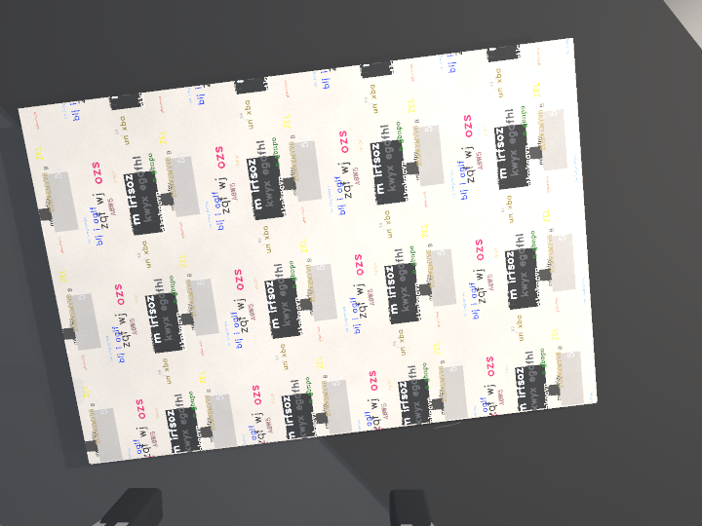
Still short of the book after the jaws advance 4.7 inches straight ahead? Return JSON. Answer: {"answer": false}
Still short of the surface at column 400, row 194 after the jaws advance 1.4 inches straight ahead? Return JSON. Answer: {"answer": true}
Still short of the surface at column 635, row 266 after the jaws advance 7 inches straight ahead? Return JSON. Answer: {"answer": false}
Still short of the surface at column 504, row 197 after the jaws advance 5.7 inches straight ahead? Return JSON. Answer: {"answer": false}
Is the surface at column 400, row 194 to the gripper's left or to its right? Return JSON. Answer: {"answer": "right"}
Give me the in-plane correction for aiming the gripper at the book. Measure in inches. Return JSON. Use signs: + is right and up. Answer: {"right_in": 0.2, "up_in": 2.5}
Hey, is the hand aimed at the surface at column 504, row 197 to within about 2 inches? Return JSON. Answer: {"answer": false}
